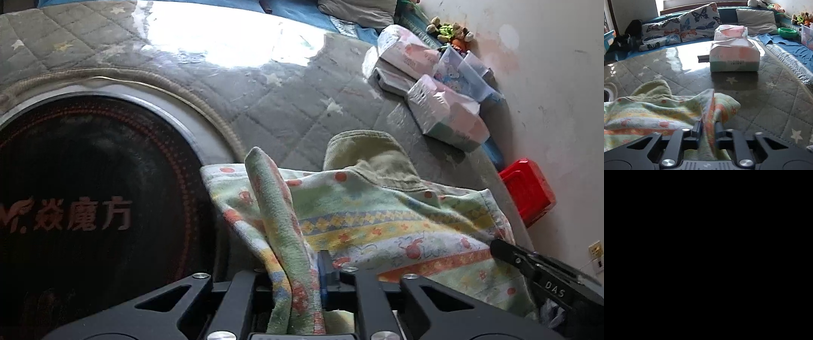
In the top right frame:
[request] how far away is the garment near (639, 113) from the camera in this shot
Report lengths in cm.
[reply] Approximately 20.5 cm
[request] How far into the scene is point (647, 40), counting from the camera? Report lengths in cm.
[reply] Approximately 165.8 cm
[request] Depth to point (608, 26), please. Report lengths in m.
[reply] Approximately 3.042 m
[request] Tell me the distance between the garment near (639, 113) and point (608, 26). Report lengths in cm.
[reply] Approximately 461.0 cm
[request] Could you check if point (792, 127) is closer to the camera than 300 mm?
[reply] Yes
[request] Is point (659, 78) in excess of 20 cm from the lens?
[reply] Yes
